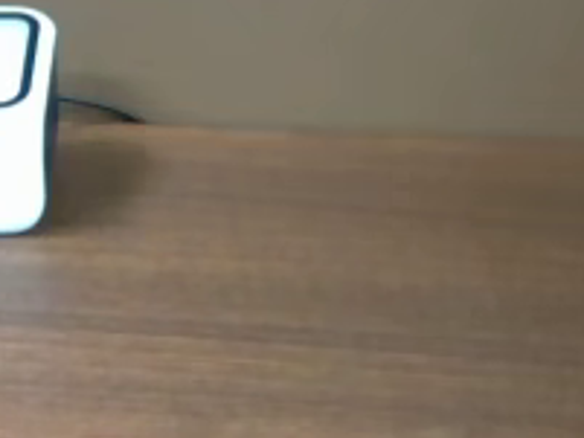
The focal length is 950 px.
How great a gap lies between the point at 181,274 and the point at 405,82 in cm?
23.2

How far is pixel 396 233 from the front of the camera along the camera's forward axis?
1.680 ft

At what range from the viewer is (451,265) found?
48.7cm

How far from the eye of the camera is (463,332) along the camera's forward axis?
0.434 metres

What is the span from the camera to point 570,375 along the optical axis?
1.343ft

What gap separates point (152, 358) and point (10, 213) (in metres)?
0.135

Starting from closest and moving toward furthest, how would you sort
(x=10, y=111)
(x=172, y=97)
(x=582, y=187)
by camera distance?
(x=10, y=111) < (x=582, y=187) < (x=172, y=97)

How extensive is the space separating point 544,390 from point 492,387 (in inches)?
0.86

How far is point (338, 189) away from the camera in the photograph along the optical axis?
1.822 ft

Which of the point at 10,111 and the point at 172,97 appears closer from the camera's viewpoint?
the point at 10,111

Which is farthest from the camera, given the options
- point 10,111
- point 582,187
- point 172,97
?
point 172,97

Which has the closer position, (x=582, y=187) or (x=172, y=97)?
(x=582, y=187)

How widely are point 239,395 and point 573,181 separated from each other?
28.9 centimetres

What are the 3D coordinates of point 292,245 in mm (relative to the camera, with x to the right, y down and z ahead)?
(0, 14, 498)

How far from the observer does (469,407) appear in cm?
38.9

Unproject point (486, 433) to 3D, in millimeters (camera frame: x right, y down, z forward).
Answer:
(77, 85, 375)

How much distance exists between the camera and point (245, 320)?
0.437 metres

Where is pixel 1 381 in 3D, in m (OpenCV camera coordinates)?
(-0.121, 0.067, 0.390)

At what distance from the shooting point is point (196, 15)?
0.600 metres

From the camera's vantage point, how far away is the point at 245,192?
0.547 metres

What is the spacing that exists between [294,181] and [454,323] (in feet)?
0.527

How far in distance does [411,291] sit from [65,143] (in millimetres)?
258
